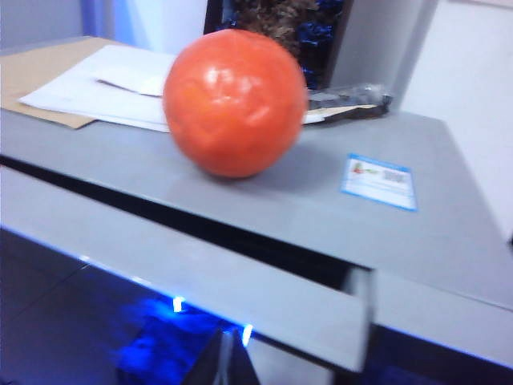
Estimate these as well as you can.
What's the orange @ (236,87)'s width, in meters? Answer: Probably around 0.070 m.
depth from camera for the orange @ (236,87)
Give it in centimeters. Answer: It's about 16.3 cm away.
